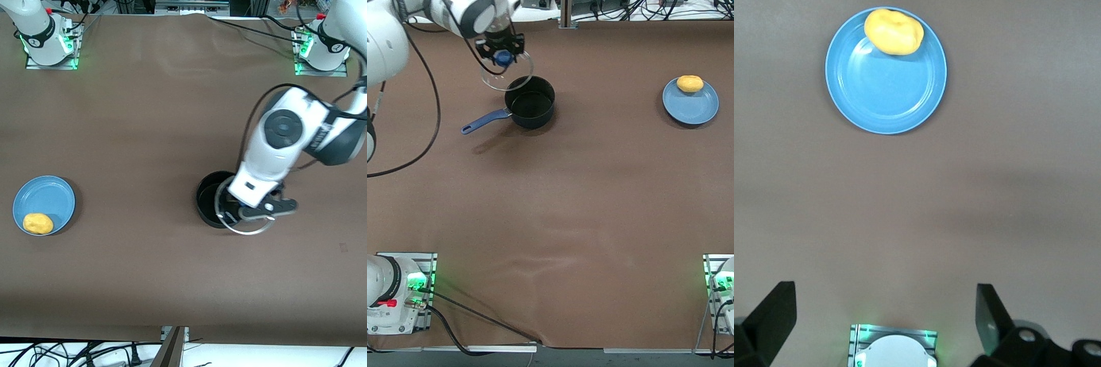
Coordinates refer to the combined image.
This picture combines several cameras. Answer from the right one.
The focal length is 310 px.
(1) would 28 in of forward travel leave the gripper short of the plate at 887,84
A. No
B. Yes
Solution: A
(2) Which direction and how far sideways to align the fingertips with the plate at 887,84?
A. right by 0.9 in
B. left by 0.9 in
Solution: B
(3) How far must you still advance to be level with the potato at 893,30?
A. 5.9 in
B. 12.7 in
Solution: B
